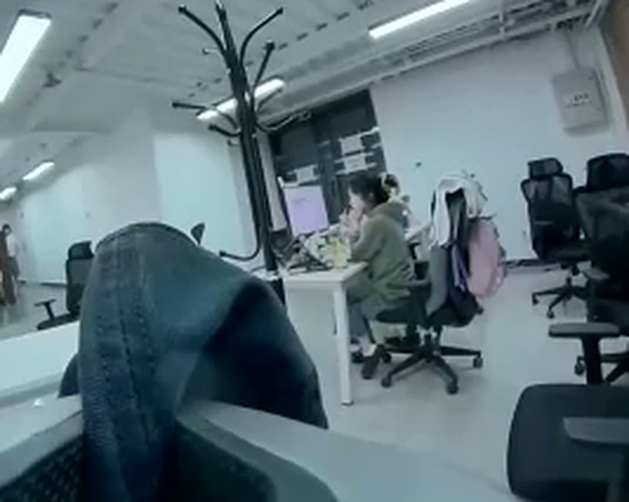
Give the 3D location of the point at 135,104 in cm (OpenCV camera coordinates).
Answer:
(-202.5, -180.8, 372.0)

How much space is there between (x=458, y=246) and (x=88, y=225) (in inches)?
183.54

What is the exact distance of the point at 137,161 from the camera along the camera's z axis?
387.5 cm

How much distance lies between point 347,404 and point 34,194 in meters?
5.442

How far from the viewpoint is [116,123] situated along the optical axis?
12.692 feet

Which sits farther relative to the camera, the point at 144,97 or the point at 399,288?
the point at 144,97

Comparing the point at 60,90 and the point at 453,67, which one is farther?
the point at 453,67

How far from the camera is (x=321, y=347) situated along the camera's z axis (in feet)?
9.993

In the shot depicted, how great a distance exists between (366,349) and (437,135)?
3.255 meters

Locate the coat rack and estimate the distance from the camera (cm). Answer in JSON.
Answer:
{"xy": [253, 168], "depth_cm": 93.1}

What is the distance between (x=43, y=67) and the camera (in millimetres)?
2358

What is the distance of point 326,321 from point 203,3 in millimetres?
3041

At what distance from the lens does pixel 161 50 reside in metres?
2.935

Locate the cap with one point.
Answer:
(147, 333)

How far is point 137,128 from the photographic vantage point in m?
3.764

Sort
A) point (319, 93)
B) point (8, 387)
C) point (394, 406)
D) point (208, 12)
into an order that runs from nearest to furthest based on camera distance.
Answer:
point (8, 387)
point (394, 406)
point (208, 12)
point (319, 93)

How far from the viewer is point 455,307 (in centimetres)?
219.3

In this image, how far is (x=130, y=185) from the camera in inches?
157.93

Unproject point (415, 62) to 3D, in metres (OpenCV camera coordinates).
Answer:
(1.367, -2.194, 4.346)
